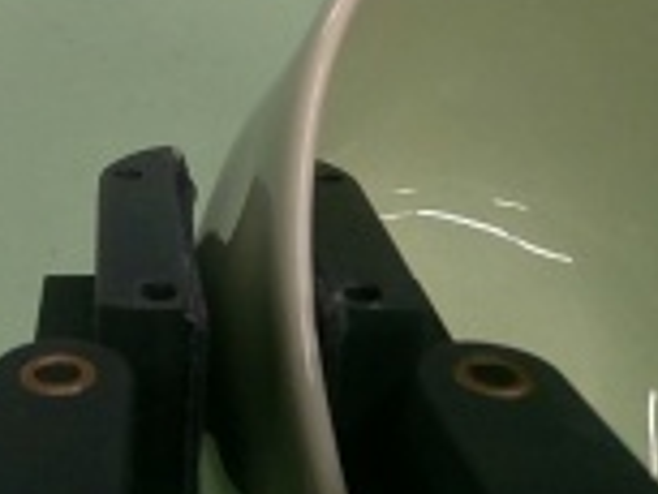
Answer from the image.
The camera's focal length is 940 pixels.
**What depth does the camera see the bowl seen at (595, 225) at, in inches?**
Depth: 6.0 in.

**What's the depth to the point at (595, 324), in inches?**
Depth: 6.5 in.

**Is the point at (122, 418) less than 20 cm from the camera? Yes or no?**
yes

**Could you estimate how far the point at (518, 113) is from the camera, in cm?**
Somewhere near 14.1 cm.

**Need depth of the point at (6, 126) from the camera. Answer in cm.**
Somewhere near 14.6 cm.

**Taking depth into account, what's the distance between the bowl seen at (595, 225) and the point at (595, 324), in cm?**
Around 2.0 cm, point to point.

